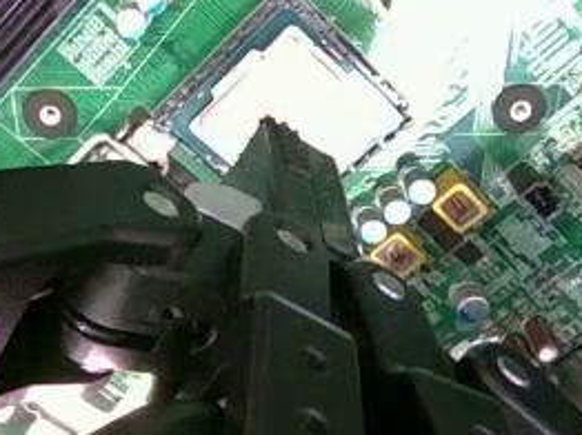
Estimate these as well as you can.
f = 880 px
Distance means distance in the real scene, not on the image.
[request] Based on this photo, what's the distance between pixel 576,243 and pixel 49,12?
[reply] approx 13.6 centimetres
[request] How far do you reckon pixel 409,83 is from pixel 307,380?
[reply] They're about 12.1 centimetres apart.
[request] I'd like to know the distance between pixel 163,154 and pixel 36,291.
[reply] My estimate is 9.5 centimetres.
[request] Say which is nearer to the lens: pixel 576,243 or pixel 34,327.
[reply] It's pixel 34,327.
